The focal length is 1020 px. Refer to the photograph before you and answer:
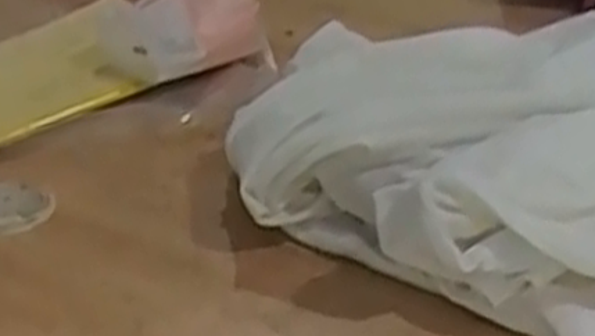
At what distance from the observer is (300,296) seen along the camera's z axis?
0.625 metres

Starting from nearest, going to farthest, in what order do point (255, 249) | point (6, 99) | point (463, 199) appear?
1. point (463, 199)
2. point (255, 249)
3. point (6, 99)

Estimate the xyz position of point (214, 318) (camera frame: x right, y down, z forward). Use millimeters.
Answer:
(-50, 90, 609)

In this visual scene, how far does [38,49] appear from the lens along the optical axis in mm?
915

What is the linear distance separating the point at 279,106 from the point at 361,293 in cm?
13.9

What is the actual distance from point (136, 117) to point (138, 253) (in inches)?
5.88

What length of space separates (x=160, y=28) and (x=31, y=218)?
0.670 feet

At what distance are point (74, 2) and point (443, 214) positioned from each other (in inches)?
22.33

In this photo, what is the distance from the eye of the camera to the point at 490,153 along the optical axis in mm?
588

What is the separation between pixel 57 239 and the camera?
0.696 metres

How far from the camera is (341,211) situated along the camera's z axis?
0.676 meters

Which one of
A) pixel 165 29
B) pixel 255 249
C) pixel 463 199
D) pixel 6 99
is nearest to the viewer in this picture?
pixel 463 199

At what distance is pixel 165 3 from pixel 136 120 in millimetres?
122

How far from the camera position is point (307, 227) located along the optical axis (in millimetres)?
673

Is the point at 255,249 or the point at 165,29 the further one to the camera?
the point at 165,29

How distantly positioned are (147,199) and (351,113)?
0.561 ft

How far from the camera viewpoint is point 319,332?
600 millimetres

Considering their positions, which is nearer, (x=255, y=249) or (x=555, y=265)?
(x=555, y=265)

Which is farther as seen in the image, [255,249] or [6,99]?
[6,99]

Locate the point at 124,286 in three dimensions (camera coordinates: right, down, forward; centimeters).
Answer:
(-11.0, 7.5, 64.8)

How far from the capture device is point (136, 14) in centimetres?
84.0

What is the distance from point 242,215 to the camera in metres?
0.689

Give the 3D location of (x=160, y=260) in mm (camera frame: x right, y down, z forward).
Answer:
(-90, 60, 669)
